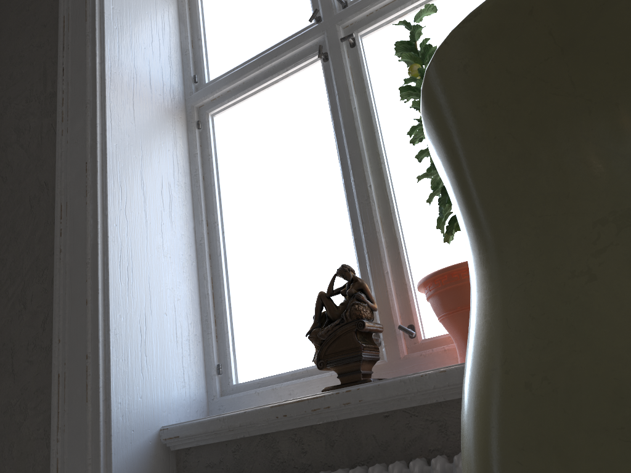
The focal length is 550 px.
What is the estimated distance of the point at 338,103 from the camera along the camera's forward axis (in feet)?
5.80

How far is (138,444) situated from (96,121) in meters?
1.00

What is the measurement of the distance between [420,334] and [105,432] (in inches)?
34.5

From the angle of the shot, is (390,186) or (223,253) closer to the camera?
(390,186)

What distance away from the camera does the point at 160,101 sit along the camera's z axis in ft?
6.64

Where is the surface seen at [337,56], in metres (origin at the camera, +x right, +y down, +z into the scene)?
(0.00, -0.60, 1.81)

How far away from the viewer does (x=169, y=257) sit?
1816 mm

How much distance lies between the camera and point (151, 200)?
72.0 inches

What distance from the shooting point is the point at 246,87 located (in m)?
2.04

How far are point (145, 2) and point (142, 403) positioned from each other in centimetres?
152

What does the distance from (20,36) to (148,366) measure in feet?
4.96

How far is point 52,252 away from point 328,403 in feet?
3.47

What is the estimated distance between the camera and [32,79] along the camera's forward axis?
2.07m

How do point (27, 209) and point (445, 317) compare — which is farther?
point (27, 209)

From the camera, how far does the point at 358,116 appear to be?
1.73 meters

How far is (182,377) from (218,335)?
191mm

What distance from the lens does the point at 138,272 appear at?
1.68m

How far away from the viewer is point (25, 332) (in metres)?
1.73

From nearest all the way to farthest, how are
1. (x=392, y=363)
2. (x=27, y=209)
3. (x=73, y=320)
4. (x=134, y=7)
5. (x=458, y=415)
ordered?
(x=458, y=415)
(x=392, y=363)
(x=73, y=320)
(x=27, y=209)
(x=134, y=7)

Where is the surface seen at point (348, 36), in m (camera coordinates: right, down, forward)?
(0.03, -0.66, 1.79)

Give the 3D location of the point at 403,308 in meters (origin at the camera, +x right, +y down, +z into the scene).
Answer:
(0.18, 0.20, 1.52)

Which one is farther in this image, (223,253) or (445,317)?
(223,253)

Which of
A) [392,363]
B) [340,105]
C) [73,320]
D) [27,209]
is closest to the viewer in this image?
[392,363]
